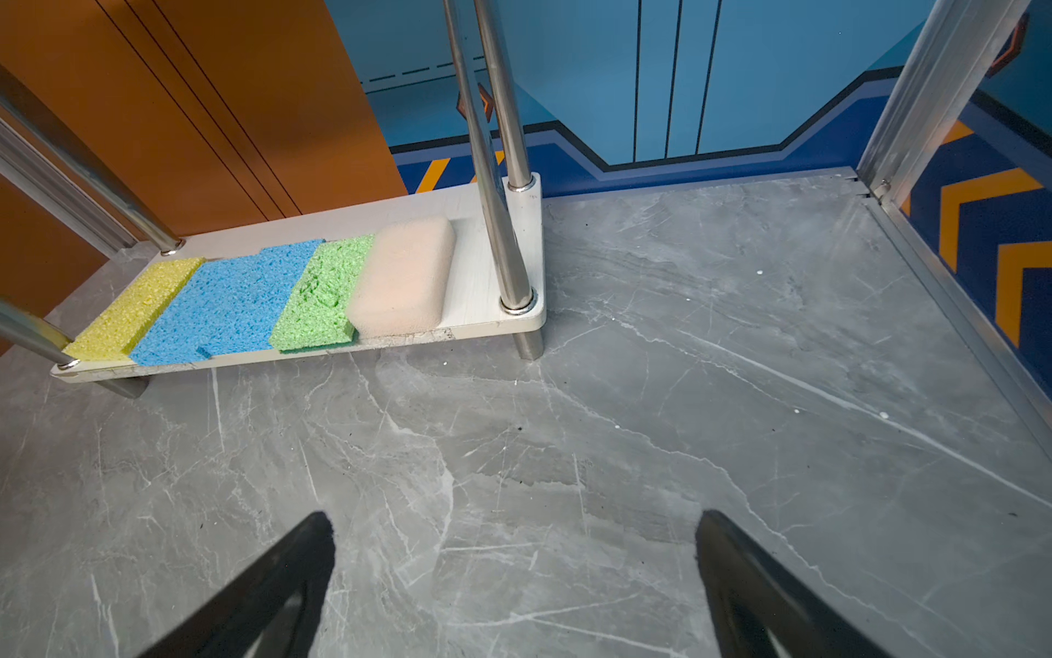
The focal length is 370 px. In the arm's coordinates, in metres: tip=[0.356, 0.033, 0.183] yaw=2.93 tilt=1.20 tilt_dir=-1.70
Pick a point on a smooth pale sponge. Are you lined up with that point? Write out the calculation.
Smooth pale sponge: pixel (400, 293)
Where the gripper would land if lowered vertically: (568, 609)
Offset right in the picture ≈ -0.105 m
Offset up in the picture ≈ 0.181 m
Picture right, in the arm's axes = (cos(yaw), sin(yaw)) = (cos(2.93), sin(2.93)) = (-0.978, 0.210)
Picture up, in the arm's axes = (-sin(yaw), cos(yaw)) = (-0.210, -0.978)
Move = offset right · picture right + offset up · picture up = -0.105 · (-0.978, 0.210) + 0.181 · (-0.210, -0.978) = (0.065, -0.199) m
Goal = tip + move = (0.356, 0.033) + (0.065, -0.199) = (0.421, -0.166) m
Distance to move = √(0.065² + (-0.199)²) = 0.209 m
Lined up (within 0.02 m)? 0.209 ≥ 0.02, so no
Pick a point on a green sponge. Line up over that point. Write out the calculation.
Green sponge: pixel (312, 323)
Where the gripper would land if lowered vertically: (568, 609)
Offset right in the picture ≈ -0.182 m
Offset up in the picture ≈ 0.172 m
Picture right, in the arm's axes = (cos(yaw), sin(yaw)) = (cos(2.93), sin(2.93)) = (-0.978, 0.210)
Picture up, in the arm's axes = (-sin(yaw), cos(yaw)) = (-0.210, -0.978)
Move = offset right · picture right + offset up · picture up = -0.182 · (-0.978, 0.210) + 0.172 · (-0.210, -0.978) = (0.142, -0.206) m
Goal = tip + move = (0.356, 0.033) + (0.142, -0.206) = (0.498, -0.173) m
Distance to move = √(0.142² + (-0.206)²) = 0.250 m
Lined up to begin with (within 0.02 m)? 0.250 ≥ 0.02, so no
